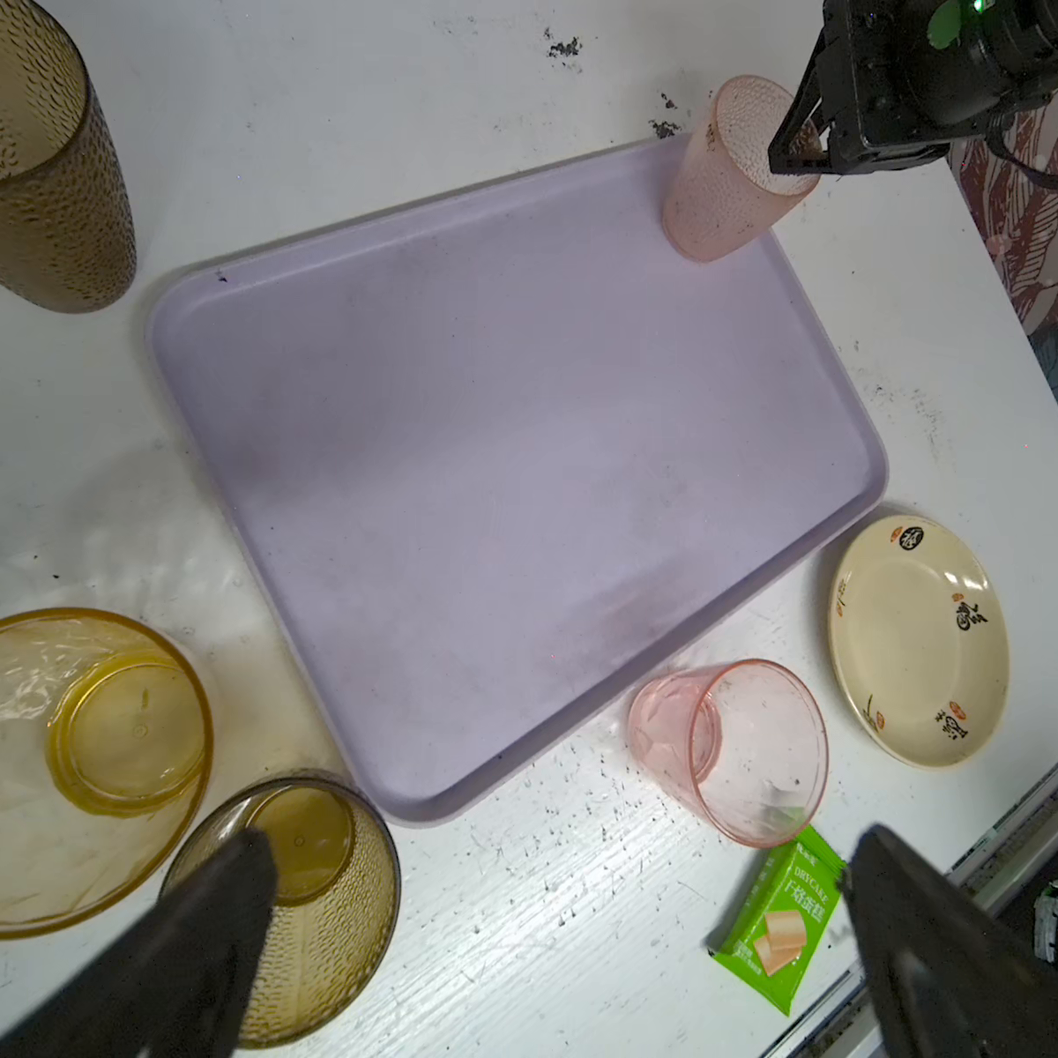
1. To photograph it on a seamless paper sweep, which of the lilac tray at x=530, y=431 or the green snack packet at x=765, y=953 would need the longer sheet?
the lilac tray
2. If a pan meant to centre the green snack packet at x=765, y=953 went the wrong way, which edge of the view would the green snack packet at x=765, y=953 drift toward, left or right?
right
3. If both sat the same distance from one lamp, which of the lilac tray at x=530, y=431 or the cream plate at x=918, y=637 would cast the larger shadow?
the lilac tray
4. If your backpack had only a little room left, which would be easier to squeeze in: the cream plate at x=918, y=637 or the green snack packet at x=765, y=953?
the green snack packet
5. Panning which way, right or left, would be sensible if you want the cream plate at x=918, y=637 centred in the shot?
right
